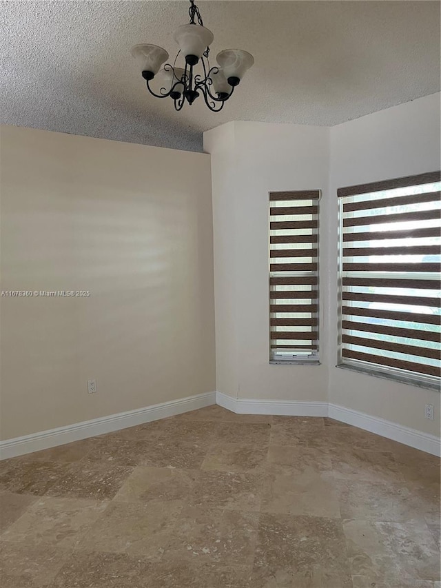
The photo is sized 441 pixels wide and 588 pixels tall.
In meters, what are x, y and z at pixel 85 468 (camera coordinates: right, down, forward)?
(-1.00, 1.30, 3.19)

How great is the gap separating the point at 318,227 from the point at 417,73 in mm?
1501

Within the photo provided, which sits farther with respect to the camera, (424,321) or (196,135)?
(196,135)

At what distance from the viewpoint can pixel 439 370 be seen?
332cm

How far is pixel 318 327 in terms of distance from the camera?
4129 millimetres

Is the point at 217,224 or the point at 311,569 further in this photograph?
the point at 217,224

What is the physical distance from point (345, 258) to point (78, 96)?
2.65m

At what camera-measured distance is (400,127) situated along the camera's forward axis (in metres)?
3.44

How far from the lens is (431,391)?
333cm

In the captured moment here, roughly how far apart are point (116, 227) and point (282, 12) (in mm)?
2209

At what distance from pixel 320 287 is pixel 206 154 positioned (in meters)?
1.76

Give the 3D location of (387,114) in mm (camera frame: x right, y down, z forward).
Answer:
(1372, -1471, 3523)

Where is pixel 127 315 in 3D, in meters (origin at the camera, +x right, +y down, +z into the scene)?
(-0.86, 0.20, 3.95)

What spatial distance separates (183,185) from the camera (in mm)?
4215

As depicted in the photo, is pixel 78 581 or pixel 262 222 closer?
pixel 78 581

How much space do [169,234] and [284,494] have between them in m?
2.51

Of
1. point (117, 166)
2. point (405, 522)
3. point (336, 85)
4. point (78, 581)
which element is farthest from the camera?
point (117, 166)

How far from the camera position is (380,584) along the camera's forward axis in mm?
2020

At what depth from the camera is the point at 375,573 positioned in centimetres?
209

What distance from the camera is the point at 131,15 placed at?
7.50 ft

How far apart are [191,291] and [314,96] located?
2084 mm

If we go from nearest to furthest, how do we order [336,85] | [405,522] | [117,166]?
1. [405,522]
2. [336,85]
3. [117,166]

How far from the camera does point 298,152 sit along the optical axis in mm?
4008
